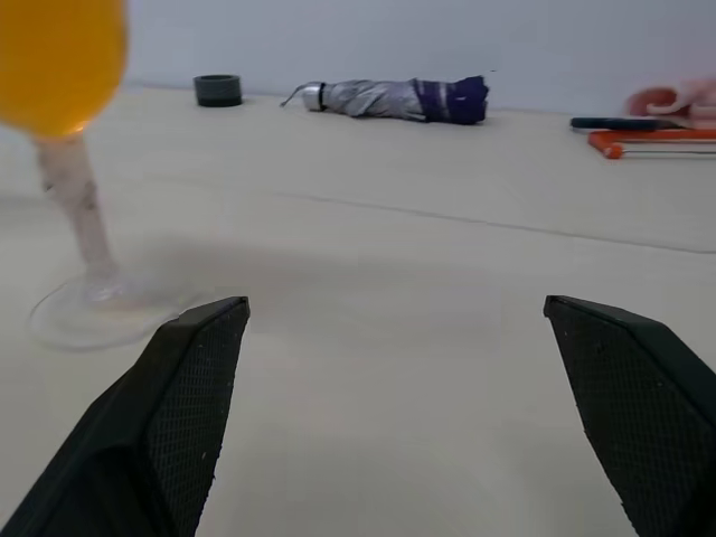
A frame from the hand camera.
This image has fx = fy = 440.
nearest pick (the spot at column 589, row 339, the black roll at column 217, row 90): spot at column 589, row 339
3D dist the black roll at column 217, row 90 to the spot at column 375, row 113 (m): 0.232
Distance (the spot at column 689, row 376, the spot at column 214, row 305) (m): 0.084
